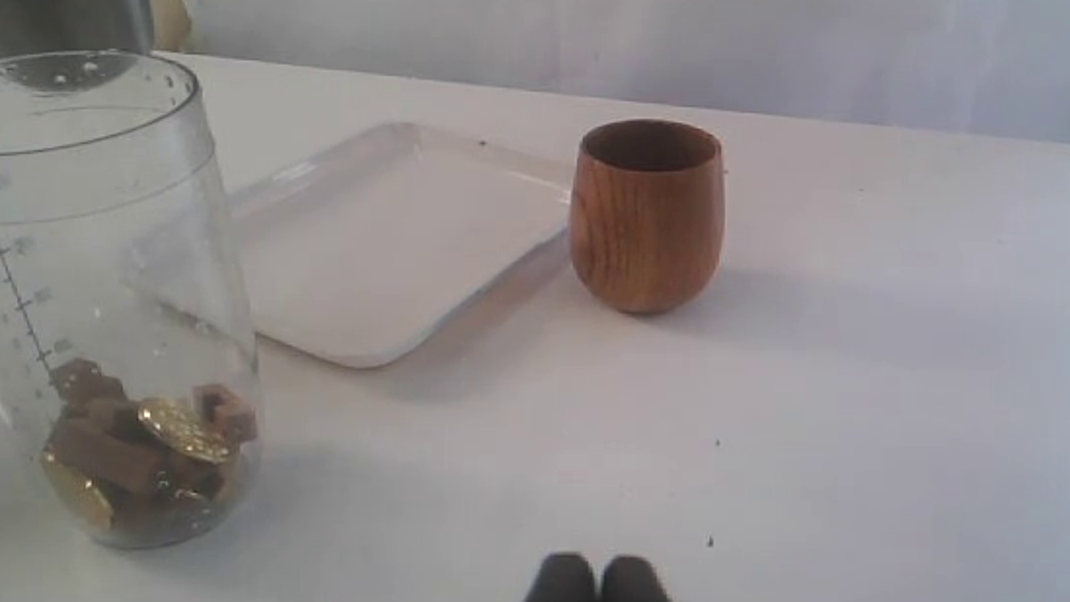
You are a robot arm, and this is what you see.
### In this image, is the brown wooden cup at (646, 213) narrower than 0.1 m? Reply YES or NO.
YES

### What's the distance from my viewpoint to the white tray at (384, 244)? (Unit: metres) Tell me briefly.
The camera is separated from the white tray at (384, 244) by 0.523 m.

